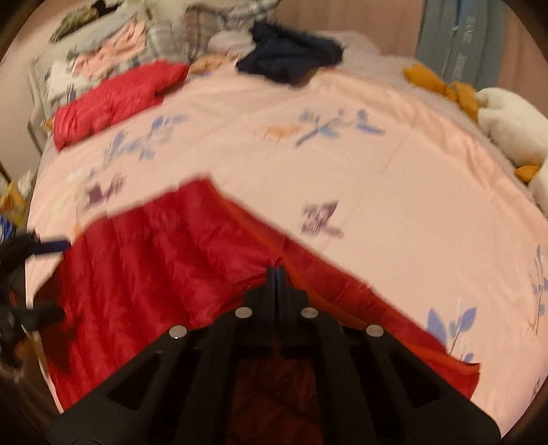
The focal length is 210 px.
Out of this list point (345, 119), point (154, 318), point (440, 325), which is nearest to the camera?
point (154, 318)

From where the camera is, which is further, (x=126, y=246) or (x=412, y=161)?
(x=412, y=161)

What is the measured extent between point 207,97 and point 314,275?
0.52 metres

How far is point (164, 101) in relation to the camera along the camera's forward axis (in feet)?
1.56

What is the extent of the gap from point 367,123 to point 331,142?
0.453ft

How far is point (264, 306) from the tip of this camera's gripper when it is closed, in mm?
47

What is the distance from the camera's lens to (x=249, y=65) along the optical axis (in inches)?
20.68

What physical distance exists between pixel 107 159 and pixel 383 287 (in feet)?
1.70

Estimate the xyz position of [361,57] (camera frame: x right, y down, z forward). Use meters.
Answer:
(0.364, -0.667, 0.631)

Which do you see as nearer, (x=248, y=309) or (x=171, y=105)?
(x=248, y=309)

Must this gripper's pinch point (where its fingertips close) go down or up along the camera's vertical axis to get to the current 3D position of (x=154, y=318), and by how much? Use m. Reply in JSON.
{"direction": "down", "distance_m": 0.034}

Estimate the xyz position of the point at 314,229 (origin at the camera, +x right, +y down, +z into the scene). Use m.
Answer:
(0.045, 0.013, 0.234)

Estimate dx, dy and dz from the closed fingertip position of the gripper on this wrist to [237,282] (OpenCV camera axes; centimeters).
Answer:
(-2.7, 0.8, 0.9)

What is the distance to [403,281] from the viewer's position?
191mm

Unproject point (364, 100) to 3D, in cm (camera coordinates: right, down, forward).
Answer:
(22.0, -28.6, 42.1)

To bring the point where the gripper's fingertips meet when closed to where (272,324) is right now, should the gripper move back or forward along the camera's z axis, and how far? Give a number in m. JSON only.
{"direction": "back", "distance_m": 0.057}

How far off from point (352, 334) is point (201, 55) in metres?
1.07

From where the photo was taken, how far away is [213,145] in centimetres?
32.6

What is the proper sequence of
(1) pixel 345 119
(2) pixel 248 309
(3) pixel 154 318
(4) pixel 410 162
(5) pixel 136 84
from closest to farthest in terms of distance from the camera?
(2) pixel 248 309 < (3) pixel 154 318 < (4) pixel 410 162 < (1) pixel 345 119 < (5) pixel 136 84

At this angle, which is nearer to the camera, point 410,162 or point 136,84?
point 410,162

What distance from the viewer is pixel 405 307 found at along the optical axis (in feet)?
0.57

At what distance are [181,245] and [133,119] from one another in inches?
19.34

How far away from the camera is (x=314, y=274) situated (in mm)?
159

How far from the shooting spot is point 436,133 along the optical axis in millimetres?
333

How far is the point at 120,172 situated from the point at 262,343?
0.38 meters

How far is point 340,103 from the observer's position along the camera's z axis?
0.44 m

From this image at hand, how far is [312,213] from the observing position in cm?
24.7
